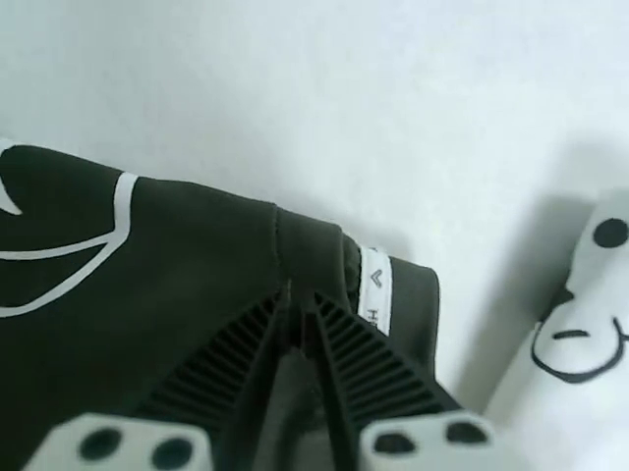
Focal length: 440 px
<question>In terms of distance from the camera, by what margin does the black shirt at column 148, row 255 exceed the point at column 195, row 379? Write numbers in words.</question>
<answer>fifty-two millimetres</answer>
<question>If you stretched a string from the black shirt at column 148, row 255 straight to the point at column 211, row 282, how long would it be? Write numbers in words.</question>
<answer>twenty-three millimetres</answer>
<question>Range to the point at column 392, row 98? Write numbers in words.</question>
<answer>one hundred forty-six millimetres</answer>
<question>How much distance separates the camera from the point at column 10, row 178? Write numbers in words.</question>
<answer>one hundred forty-one millimetres</answer>
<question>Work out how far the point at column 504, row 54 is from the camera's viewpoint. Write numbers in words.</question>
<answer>one hundred forty-five millimetres</answer>
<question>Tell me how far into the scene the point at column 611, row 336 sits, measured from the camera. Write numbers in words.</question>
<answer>one hundred twenty-nine millimetres</answer>
